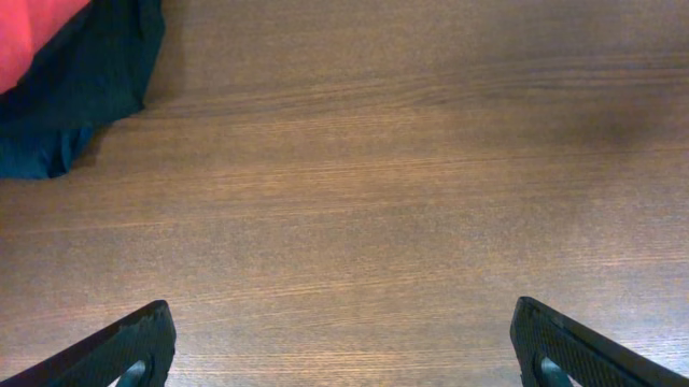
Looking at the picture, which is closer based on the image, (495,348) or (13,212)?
(495,348)

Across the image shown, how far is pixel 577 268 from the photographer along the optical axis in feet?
0.995

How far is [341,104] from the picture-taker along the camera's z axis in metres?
0.349

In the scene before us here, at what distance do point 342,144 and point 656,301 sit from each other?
0.999 feet

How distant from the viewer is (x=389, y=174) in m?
0.329

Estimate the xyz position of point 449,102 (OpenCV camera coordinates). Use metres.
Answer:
(0.102, -0.091, 0.346)

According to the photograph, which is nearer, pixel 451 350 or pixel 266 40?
pixel 451 350

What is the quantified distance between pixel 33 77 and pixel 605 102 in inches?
21.00

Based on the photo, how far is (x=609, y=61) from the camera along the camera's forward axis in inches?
13.91

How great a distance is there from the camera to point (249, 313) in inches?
11.86

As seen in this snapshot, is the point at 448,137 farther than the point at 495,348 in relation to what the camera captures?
Yes

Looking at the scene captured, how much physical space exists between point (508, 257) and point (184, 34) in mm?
398

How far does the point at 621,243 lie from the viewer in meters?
0.308

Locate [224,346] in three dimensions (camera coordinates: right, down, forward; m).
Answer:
(-0.104, 0.129, 0.295)

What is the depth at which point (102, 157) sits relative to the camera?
342mm

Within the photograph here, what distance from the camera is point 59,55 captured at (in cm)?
30.9

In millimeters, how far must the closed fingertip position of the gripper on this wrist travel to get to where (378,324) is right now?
217

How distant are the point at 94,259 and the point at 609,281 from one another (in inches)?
18.10

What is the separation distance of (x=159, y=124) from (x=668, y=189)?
1.604 feet

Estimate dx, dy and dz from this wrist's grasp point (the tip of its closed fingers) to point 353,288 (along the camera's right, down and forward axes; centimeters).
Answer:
(0.7, 4.8, 20.9)

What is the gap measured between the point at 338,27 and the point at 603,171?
299 millimetres

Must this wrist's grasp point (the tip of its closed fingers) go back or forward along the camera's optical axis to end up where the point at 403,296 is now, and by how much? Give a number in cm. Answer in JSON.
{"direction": "forward", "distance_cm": 20.6}

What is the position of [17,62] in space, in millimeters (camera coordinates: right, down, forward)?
(-264, -106, 279)

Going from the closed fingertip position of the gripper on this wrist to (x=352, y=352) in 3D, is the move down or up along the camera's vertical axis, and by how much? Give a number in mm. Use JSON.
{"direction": "down", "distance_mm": 98}

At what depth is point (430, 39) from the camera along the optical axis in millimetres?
366
